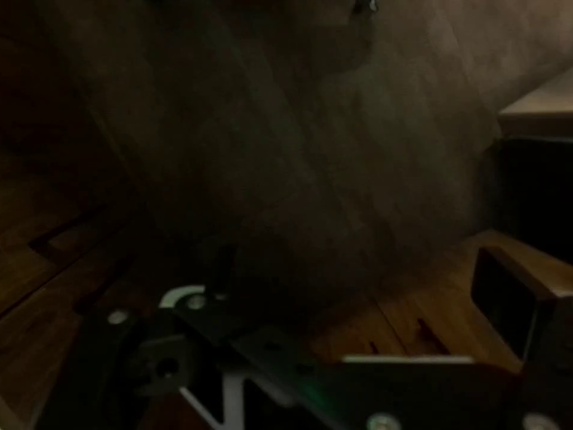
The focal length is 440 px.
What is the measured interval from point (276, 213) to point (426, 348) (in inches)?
20.99

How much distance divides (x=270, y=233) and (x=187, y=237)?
0.748 ft

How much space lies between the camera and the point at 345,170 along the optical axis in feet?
3.89

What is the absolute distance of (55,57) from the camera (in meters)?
1.07

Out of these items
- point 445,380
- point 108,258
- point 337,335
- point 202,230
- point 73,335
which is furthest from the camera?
point 202,230

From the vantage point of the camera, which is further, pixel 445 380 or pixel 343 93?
pixel 343 93

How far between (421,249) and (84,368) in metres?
1.22

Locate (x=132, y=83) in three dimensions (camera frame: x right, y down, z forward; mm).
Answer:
(-395, -336, 1111)

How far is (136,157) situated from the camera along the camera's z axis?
114.7 cm

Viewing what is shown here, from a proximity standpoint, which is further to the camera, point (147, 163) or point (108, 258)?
point (147, 163)

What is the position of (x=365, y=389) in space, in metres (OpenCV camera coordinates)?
(0.014, 0.030, 0.076)

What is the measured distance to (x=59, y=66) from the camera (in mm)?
1070

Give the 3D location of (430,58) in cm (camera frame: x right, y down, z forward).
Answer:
(36.9, -40.3, 114.2)

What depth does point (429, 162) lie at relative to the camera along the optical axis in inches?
46.90

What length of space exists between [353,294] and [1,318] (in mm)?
892

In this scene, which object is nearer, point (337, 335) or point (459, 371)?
point (459, 371)

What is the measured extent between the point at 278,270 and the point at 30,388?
804mm

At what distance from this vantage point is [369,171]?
3.899ft

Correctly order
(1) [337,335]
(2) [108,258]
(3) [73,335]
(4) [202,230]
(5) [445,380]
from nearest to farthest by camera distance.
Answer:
1. (5) [445,380]
2. (3) [73,335]
3. (2) [108,258]
4. (1) [337,335]
5. (4) [202,230]

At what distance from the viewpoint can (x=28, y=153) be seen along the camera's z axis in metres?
0.71

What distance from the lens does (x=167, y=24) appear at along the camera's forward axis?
1091mm

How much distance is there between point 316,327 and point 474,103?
0.72m

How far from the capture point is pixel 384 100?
115.5cm
